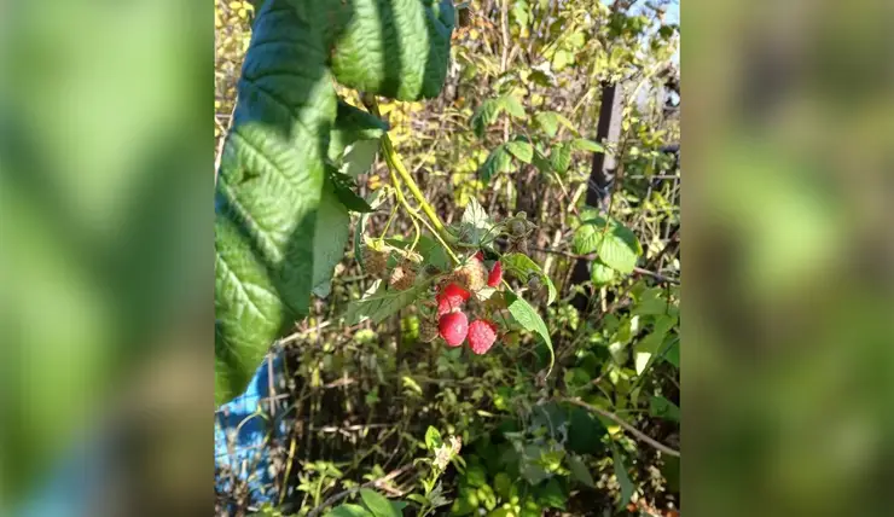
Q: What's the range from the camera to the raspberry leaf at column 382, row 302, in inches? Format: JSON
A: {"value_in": 24.5}
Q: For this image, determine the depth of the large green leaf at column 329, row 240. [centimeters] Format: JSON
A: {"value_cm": 48.4}
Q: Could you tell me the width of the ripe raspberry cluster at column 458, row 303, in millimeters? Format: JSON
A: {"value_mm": 41}
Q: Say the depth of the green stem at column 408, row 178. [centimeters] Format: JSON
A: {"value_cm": 59.2}
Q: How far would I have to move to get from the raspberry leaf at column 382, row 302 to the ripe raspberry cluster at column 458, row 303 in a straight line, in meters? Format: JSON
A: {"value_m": 0.048}
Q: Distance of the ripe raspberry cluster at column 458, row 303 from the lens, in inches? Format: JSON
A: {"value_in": 24.2}
